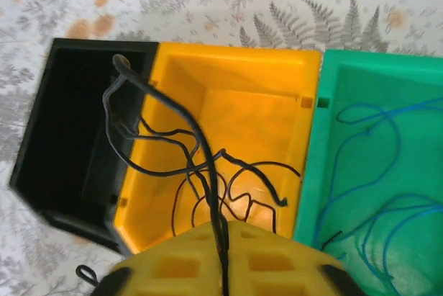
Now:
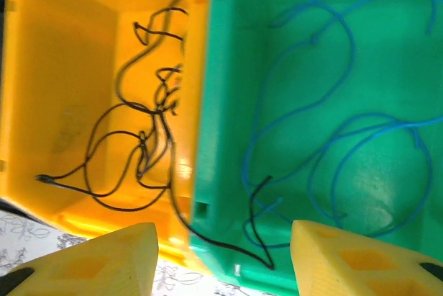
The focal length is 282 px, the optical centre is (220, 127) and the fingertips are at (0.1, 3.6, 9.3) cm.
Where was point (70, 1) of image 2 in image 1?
[183, 80]
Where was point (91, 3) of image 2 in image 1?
[193, 82]
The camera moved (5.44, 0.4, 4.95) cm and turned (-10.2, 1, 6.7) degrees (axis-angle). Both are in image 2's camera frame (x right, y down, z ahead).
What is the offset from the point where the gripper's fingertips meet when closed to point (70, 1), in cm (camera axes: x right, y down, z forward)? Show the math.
In image 1: (183, 80)
Lens distortion: small
With the camera's turn undone = (183, 80) rotated by (10.2, -1, -6.7) degrees = (168, 31)
Disparity in x = 168 - 70 = 98 px
Pixels from centre = 168 - 220 = -52 px
Depth = (focal length * move right - pixels from centre * move ahead) / disparity = (282 * 5.44 - (-52) * 4.95) / 98 = (1534.08 - (-257.4)) / 98 = 1791.48 / 98 = 18.3 cm
Right of the camera ~ -9.9 cm
Down from the camera ~ -8.3 cm
Offset = (right, down, depth) - fingertips = (-9.9, -8.3, 18.3) - (0.1, 3.6, 9.3) = (-10.0, -11.9, 9.0) cm
Would the fingertips close on that exact spot? no
